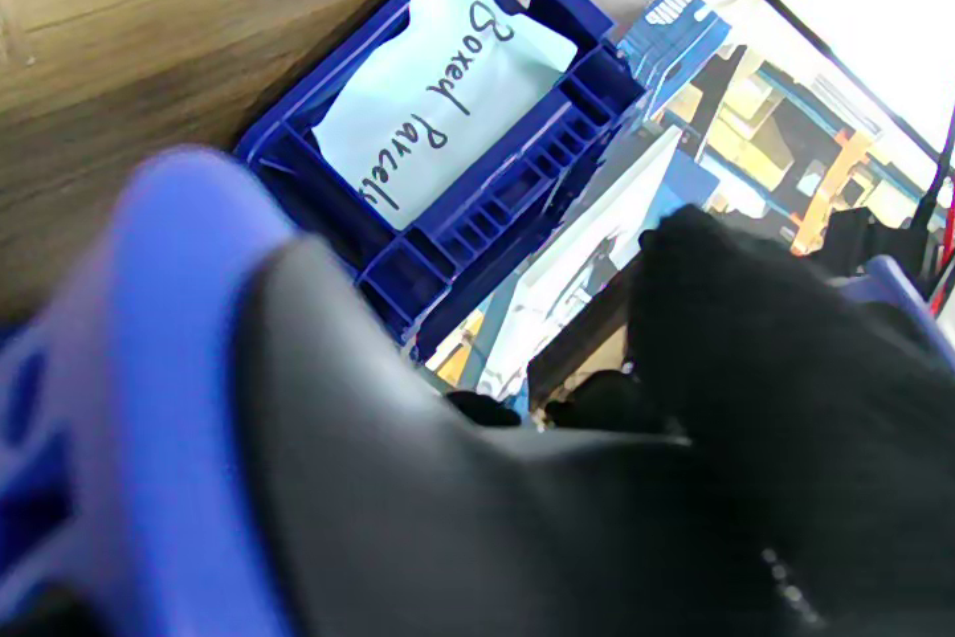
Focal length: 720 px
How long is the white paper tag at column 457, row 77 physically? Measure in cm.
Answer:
12.8 centimeters
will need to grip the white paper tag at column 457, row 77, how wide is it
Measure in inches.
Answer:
3.3 inches
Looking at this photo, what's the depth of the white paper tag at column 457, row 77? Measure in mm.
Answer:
400 millimeters
